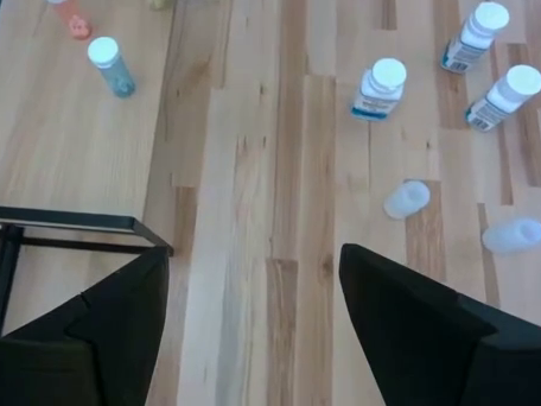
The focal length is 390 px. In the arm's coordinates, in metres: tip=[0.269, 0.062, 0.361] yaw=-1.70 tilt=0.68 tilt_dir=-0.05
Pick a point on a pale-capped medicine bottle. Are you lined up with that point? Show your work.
Pale-capped medicine bottle: pixel (382, 84)
Spot straight below the gripper: (247, 311)
Gap right in the image ≈ 0.163 m
Gap up in the image ≈ 0.247 m
Image right, in the arm's axes = (cos(yaw), sin(yaw)) = (cos(-1.70), sin(-1.70)) = (-0.129, -0.992)
Image up, in the arm's axes = (-sin(yaw), cos(yaw)) = (0.992, -0.129)
Move = gap right * image right + gap up * image up = 0.163 * (-0.129, -0.992) + 0.247 * (0.992, -0.129) = (0.224, -0.194) m
Target = tip + move = (0.269, 0.062) + (0.224, -0.194) = (0.493, -0.132) m
Length of the move = sqrt(0.224^2 + (-0.194)^2) = 0.296 m
Lined up (within 0.02 m)? 0.296 >= 0.02, so no
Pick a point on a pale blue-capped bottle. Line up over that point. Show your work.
Pale blue-capped bottle: pixel (104, 56)
Spot straight below the gripper: (247, 311)
Gap right in the image ≈ -0.117 m
Gap up in the image ≈ 0.200 m
Image right, in the arm's axes = (cos(yaw), sin(yaw)) = (cos(-1.70), sin(-1.70)) = (-0.129, -0.992)
Image up, in the arm's axes = (-sin(yaw), cos(yaw)) = (0.992, -0.129)
Move = gap right * image right + gap up * image up = -0.117 * (-0.129, -0.992) + 0.200 * (0.992, -0.129) = (0.213, 0.090) m
Target = tip + move = (0.269, 0.062) + (0.213, 0.090) = (0.482, 0.152) m
Length of the move = sqrt(0.213^2 + 0.090^2) = 0.231 m
Lined up before the move (within 0.02 m)? 0.231 >= 0.02, so no
